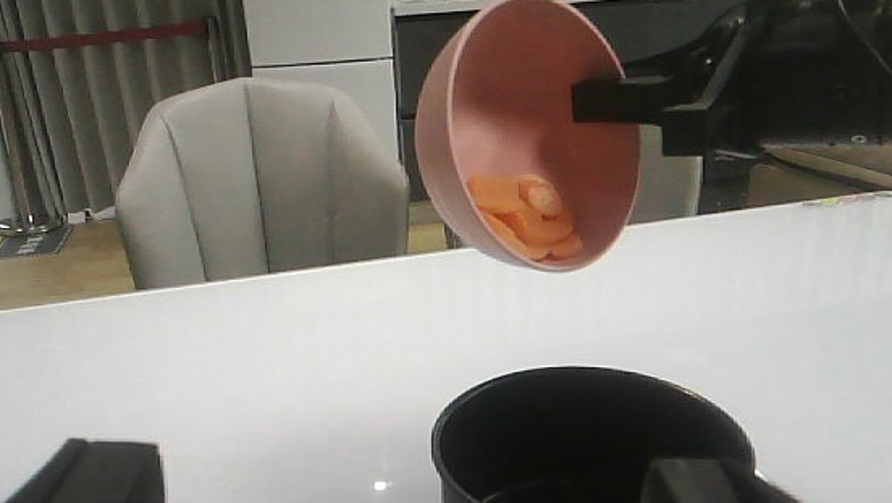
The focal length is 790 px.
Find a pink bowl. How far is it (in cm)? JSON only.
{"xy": [493, 114], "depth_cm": 42.2}
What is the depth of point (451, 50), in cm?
35.1
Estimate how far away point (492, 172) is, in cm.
42.1
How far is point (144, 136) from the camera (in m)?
1.338
